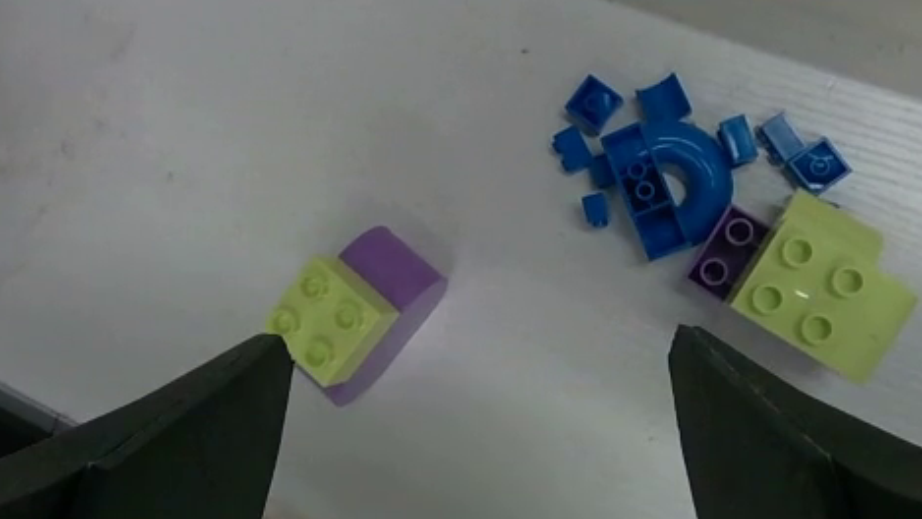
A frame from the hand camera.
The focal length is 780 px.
Prompt: If a vertical line through the gripper splits the frame and I delete the piece lacking the small purple brick at column 728, row 254, is it the left or right piece that gets deleted?
Response: Left

Prompt: If someone wants to set a spoon beside the yellow-green brick at column 824, row 286 on the side opposite the gripper, which side, right or left, in the camera's view should they use?
Response: Right

Prompt: If the yellow-green brick at column 824, row 286 had to be moved to sit on the centre marker, should it go left or right?
Response: Left

